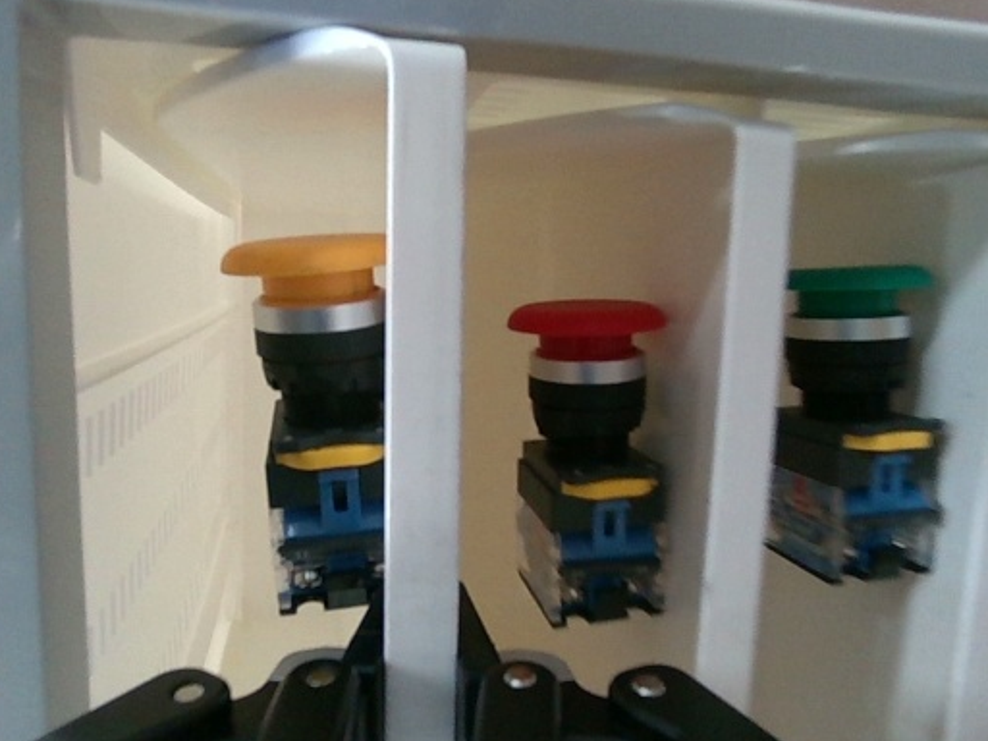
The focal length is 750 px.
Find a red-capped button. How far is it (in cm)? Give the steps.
Location: (579, 329)
Opposite edges: (516, 329), (649, 329)
Span in pixels = 649 - 516 = 133 px
True span ≈ 3.1 cm
Depth = focal length · true span / span in pixels = 750 · 3.1 / 133 = 17.5 cm
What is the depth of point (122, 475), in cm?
17.6
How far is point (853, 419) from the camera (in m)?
0.183
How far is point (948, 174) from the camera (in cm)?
17.6
